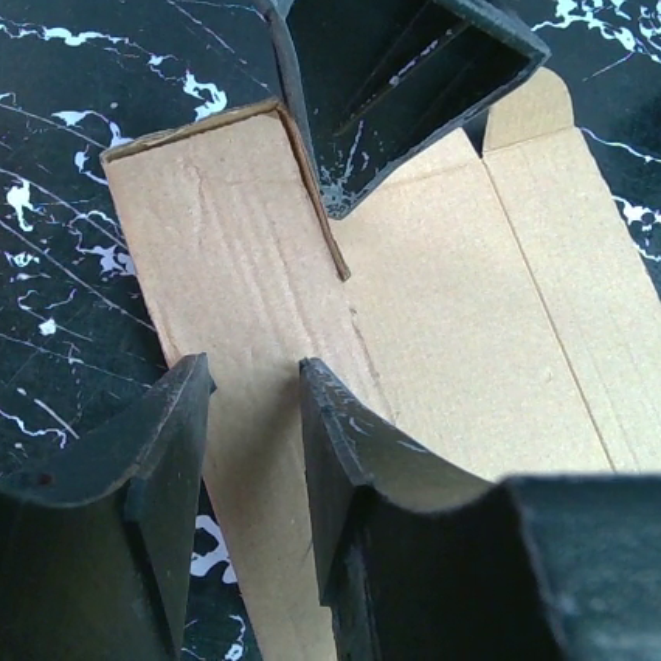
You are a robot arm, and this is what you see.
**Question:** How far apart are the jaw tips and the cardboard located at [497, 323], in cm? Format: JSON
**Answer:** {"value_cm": 14.3}

